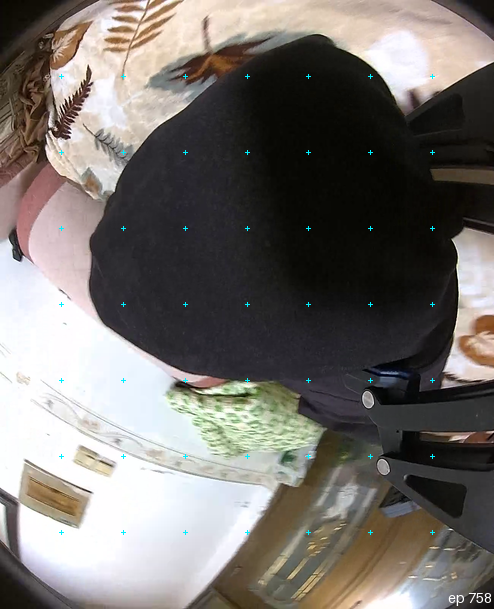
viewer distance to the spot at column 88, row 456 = 553 mm.
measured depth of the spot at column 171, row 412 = 814 mm.
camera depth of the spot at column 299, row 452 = 1065 mm.
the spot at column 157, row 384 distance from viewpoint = 782 mm.
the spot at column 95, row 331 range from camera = 631 mm.
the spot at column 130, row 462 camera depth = 671 mm.
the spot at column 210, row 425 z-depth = 829 mm.
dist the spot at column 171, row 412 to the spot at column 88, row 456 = 419 mm.
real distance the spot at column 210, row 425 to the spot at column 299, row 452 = 556 mm.
